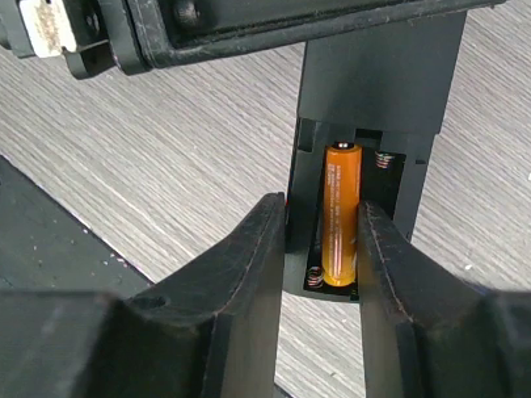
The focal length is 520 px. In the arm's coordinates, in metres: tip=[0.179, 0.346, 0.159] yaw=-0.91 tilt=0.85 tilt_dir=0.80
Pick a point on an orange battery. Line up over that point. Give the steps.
Orange battery: pixel (342, 209)
Spot straight below the gripper: (320, 211)
Offset right in the image ≈ 0.008 m
Offset up in the image ≈ 0.002 m
Image right, in the arm's axes = (cos(yaw), sin(yaw)) = (cos(-0.91), sin(-0.91)) = (0.614, -0.790)
Image up, in the arm's axes = (-sin(yaw), cos(yaw)) = (0.790, 0.614)
Move = offset right × image right + offset up × image up = 0.008 × (0.614, -0.790) + 0.002 × (0.790, 0.614) = (0.006, -0.005) m
New position = tip + move = (0.179, 0.346) + (0.006, -0.005) = (0.185, 0.341) m
Distance to move = √(0.006² + (-0.005)²) = 0.008 m
Lined up to begin with (within 0.02 m)? 0.008 < 0.02, so yes
